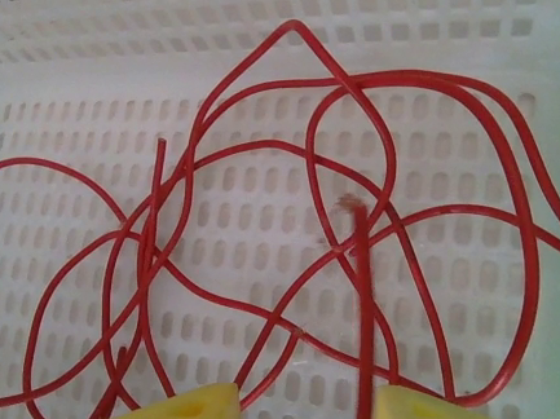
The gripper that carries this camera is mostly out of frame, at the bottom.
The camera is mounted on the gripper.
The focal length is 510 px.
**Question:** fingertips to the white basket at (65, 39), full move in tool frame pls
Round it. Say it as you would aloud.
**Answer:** Left by eleven centimetres, up by five centimetres, forward by seventeen centimetres

